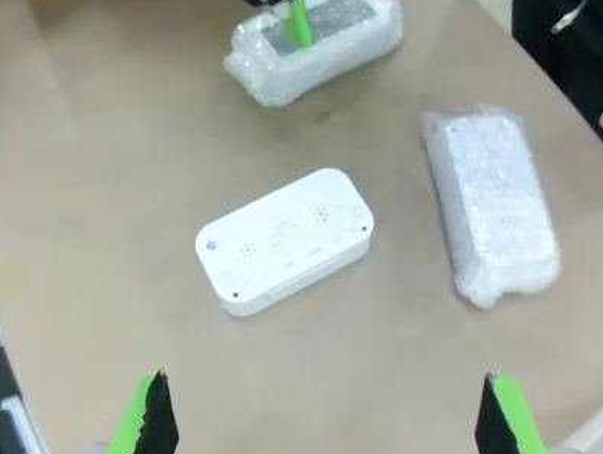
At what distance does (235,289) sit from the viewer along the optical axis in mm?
414

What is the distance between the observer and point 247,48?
0.499 meters

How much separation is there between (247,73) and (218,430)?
0.311m

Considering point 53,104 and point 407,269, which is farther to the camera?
point 53,104

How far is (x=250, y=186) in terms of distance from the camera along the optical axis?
19.68 inches

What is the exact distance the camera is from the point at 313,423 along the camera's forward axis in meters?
0.423

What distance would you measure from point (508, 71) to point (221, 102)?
0.987 ft

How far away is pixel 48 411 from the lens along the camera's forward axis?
16.60 inches

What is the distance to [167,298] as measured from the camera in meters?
0.461

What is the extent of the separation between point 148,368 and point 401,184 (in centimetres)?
27.2

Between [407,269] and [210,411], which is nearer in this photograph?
[210,411]

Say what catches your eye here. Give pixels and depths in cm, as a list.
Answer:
- unwrapped clock (282, 240): 42.9 cm

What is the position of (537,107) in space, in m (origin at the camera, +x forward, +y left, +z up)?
(0.536, -0.244, 0.123)

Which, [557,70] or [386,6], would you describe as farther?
[557,70]

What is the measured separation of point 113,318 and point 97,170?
0.477 ft

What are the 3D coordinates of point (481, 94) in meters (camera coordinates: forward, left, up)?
(0.541, -0.184, 0.134)

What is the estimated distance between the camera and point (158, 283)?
0.466m

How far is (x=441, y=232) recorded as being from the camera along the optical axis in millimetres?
484
